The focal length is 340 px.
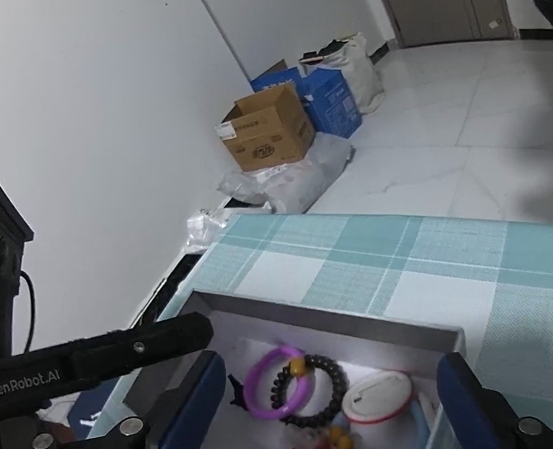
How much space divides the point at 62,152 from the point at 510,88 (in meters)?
1.679

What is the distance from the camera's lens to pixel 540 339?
0.141 m

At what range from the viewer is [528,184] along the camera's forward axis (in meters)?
0.734

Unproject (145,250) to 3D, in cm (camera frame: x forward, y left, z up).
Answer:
(106.8, 43.6, -7.4)

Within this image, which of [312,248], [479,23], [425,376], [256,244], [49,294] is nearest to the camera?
[425,376]

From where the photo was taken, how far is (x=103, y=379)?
0.347 ft

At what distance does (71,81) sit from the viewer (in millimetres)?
824

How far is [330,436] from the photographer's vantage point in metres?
0.157

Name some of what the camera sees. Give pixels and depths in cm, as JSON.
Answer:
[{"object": "plain white wall", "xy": [76, 76], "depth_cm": 83.3}, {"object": "cloth bag", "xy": [357, 68], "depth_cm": 136.3}, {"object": "teal-and-white checked cloth", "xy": [533, 280], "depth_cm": 17.0}]

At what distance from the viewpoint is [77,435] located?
70.1 centimetres

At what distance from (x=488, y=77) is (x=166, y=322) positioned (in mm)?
1720

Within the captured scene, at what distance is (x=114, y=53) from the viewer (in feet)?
2.967

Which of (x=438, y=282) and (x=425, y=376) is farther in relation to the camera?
(x=438, y=282)

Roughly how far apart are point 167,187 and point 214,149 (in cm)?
23.4

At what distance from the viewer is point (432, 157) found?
1.018m

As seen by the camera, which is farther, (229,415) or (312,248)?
(312,248)

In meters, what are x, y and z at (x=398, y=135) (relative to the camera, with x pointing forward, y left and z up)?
(1.217, -0.455, 0.354)

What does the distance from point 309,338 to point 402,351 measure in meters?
0.062
